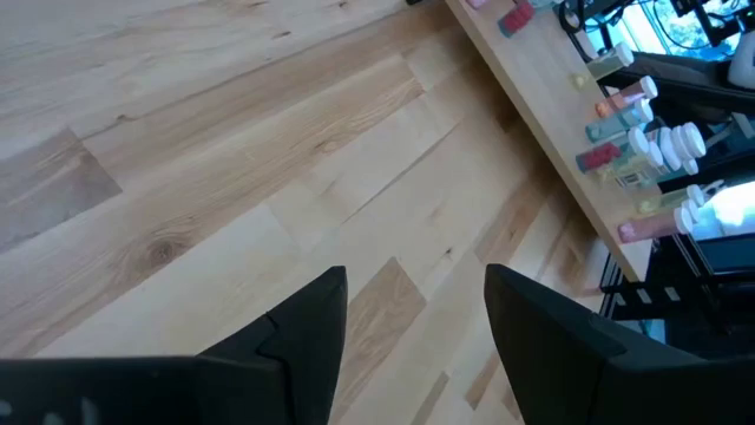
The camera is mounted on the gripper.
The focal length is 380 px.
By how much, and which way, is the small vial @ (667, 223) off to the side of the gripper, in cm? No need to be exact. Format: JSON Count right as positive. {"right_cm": 28}
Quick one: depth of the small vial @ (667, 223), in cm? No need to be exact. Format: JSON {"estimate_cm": 39}
